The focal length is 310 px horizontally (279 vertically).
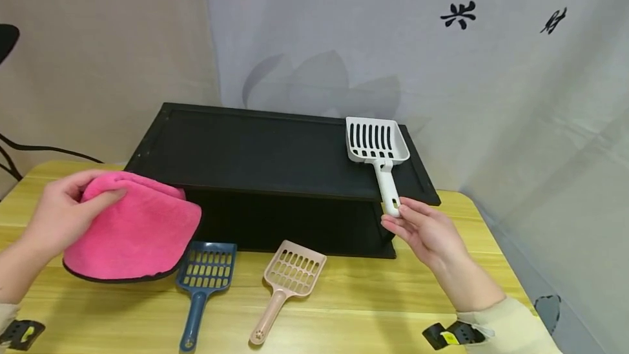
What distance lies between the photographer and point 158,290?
0.467 meters

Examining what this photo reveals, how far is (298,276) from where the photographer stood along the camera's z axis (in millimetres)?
532

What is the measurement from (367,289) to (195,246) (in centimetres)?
31.6

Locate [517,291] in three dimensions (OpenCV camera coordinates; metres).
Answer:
(0.378, 0.237, 0.588)

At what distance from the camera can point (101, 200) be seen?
323 mm

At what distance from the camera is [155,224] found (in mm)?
392

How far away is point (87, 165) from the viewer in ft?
2.176

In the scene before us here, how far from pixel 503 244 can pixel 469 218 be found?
0.108 m

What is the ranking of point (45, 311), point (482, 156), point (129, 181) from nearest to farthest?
point (129, 181), point (45, 311), point (482, 156)

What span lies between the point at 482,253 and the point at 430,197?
24.2 cm

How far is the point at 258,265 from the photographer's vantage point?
1.777 ft

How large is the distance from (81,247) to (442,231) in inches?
16.77

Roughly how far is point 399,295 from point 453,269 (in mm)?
225

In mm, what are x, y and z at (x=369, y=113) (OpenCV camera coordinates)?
(104, -134, 605)

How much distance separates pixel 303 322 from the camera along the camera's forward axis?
1.558 ft

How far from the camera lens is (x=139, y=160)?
434mm

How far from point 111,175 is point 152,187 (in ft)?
0.162

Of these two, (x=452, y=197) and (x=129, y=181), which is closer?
(x=129, y=181)

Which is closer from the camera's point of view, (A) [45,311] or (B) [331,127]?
(A) [45,311]

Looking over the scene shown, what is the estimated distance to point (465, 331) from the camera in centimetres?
32.9

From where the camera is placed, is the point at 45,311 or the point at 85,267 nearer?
the point at 85,267

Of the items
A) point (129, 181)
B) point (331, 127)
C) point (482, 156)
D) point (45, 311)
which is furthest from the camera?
point (482, 156)

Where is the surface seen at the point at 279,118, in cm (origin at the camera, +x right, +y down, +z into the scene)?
(-7.0, -12.8, 61.6)
